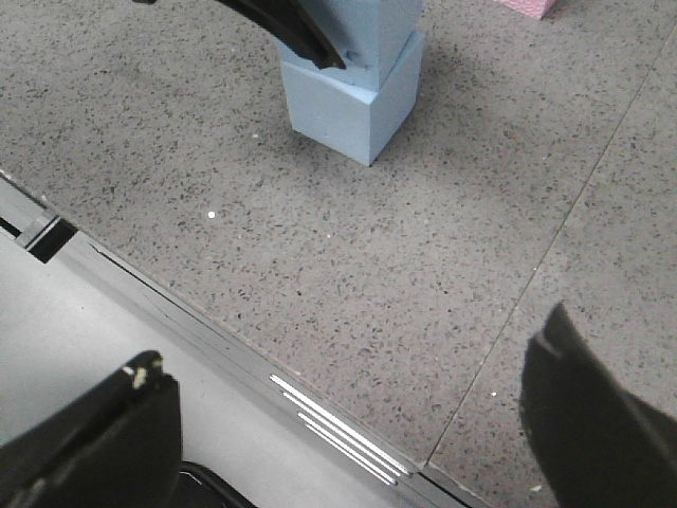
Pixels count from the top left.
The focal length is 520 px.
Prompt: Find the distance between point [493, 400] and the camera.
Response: Roughly 259 millimetres

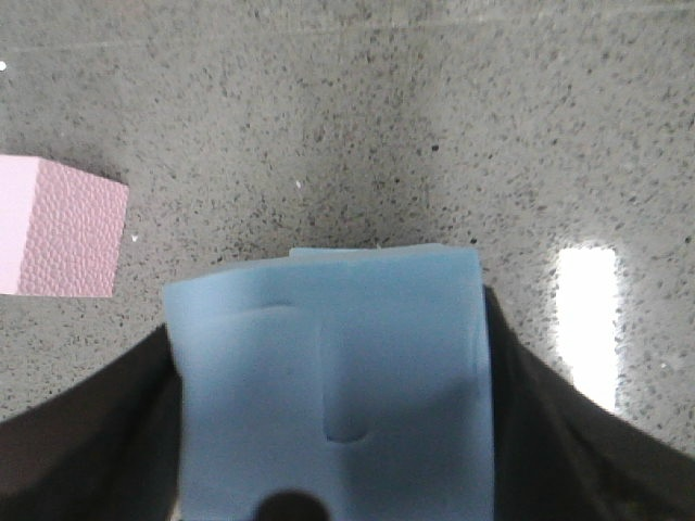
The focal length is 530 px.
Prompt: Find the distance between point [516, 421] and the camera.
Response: Roughly 94 millimetres

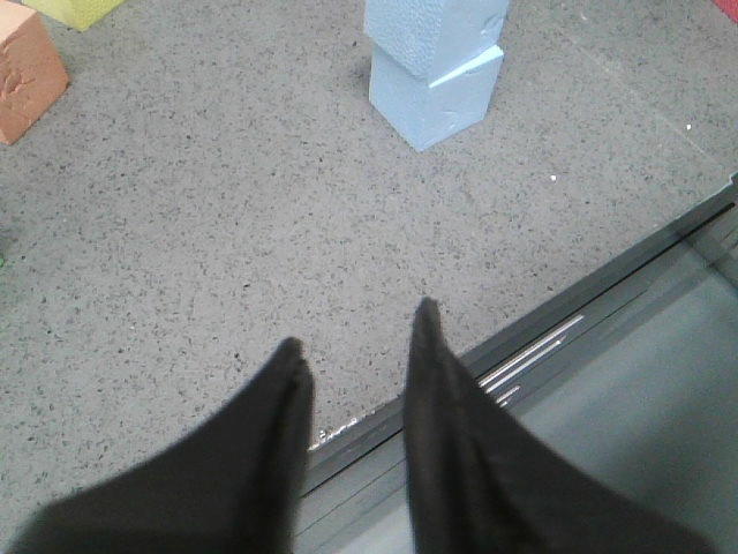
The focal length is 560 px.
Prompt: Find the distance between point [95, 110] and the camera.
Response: Roughly 387 millimetres

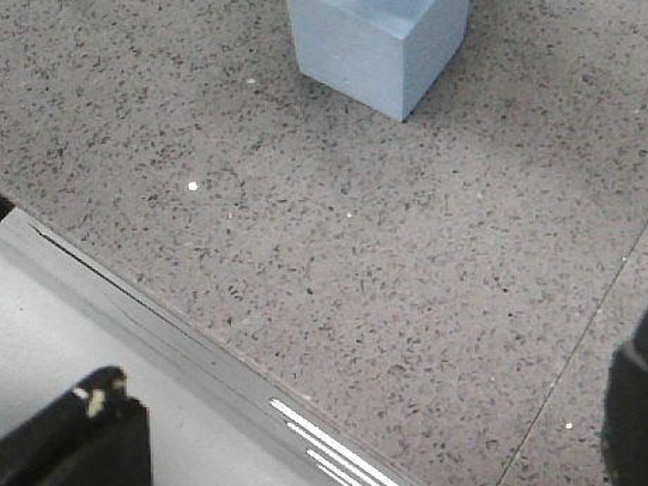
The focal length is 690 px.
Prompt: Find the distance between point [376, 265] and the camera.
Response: Roughly 293 millimetres

